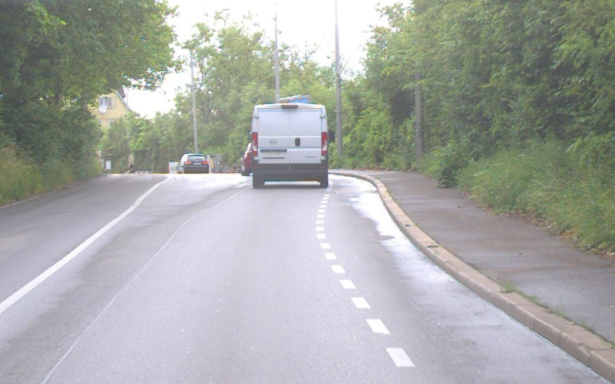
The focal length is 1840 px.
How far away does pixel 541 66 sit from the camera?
3034 cm

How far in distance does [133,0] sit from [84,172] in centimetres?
600

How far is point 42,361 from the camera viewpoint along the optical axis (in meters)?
12.2

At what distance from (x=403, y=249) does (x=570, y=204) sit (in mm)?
3648

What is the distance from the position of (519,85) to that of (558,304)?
20.6 metres

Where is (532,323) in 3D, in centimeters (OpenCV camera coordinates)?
(178, 103, 1456)

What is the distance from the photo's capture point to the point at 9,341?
44.7 feet

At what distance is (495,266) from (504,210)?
1119 centimetres

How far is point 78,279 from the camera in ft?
62.5

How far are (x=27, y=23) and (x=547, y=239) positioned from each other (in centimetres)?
2494

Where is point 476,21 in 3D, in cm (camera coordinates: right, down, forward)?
(341, -340, 3694)

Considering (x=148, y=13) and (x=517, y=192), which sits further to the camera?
(x=148, y=13)

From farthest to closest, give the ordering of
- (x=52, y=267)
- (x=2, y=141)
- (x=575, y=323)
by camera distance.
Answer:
(x=2, y=141), (x=52, y=267), (x=575, y=323)

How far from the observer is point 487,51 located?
3618 cm

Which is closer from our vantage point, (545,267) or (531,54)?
(545,267)

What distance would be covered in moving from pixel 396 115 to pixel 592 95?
52.2 metres

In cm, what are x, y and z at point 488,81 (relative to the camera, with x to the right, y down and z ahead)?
(394, -240, 4006)

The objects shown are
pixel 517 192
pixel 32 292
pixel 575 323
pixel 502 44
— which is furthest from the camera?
pixel 502 44

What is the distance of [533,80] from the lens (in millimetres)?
34812

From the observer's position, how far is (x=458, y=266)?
19833 millimetres

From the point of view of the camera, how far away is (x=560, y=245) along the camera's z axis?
22.5 metres

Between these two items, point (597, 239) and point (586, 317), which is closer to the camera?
point (586, 317)

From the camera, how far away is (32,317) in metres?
15.4
